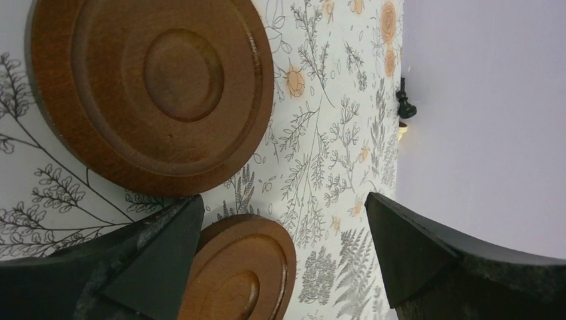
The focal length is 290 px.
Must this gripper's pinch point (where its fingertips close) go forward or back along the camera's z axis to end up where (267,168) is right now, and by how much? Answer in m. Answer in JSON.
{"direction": "forward", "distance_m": 0.044}

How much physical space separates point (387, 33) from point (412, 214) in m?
0.25

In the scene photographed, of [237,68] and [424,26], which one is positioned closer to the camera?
[237,68]

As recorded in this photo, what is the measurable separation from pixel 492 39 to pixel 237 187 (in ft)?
0.97

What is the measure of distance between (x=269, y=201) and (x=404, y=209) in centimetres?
10.4

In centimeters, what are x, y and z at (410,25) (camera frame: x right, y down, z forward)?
(14.4, -15.9, 33.1)

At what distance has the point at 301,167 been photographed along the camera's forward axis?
222 millimetres

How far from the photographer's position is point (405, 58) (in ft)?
1.14

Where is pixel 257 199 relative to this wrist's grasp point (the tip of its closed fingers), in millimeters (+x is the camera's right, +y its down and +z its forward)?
(-18, 5, 42)

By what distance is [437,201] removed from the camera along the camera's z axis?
1.241 feet

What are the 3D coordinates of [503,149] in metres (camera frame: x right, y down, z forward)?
(0.237, -0.016, 0.311)

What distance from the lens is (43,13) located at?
9.1cm

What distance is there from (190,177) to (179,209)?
24mm

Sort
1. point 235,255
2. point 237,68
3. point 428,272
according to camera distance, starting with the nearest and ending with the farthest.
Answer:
point 428,272
point 237,68
point 235,255

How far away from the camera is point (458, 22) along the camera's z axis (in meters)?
0.30

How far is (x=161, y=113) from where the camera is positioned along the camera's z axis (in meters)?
0.13

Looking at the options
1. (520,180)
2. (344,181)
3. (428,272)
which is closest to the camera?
(428,272)

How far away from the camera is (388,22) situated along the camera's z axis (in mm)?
294

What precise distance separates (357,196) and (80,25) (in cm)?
26.6

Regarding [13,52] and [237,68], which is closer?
[13,52]

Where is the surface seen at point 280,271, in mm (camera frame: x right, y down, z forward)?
(-4, 77, 206)

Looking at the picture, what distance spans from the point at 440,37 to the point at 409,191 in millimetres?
196

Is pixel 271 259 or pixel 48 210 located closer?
pixel 48 210

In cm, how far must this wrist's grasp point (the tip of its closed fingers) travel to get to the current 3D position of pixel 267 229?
4.5

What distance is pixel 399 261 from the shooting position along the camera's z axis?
0.350 feet

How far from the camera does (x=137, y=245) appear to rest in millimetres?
85

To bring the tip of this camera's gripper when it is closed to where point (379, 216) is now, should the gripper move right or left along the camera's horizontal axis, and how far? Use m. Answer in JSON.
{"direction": "right", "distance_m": 0.042}
